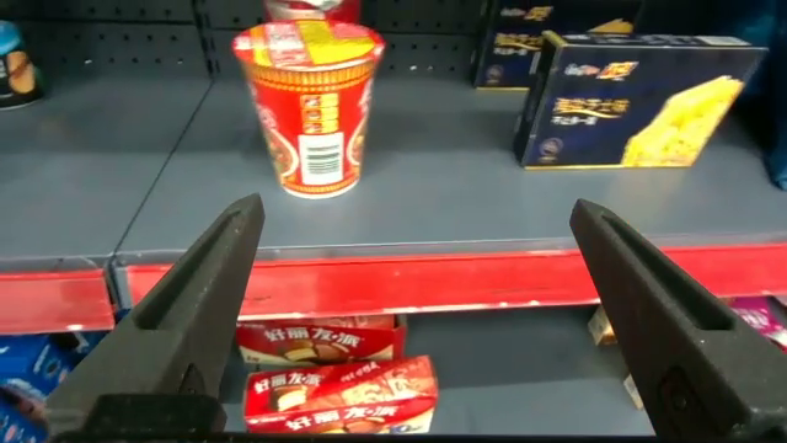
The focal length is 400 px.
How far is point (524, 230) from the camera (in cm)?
28.8
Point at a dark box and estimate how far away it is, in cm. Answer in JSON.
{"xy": [633, 100], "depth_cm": 31.7}
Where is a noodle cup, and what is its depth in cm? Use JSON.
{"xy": [310, 105], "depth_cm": 25.1}
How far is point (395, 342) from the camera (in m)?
0.591
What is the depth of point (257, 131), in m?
0.379
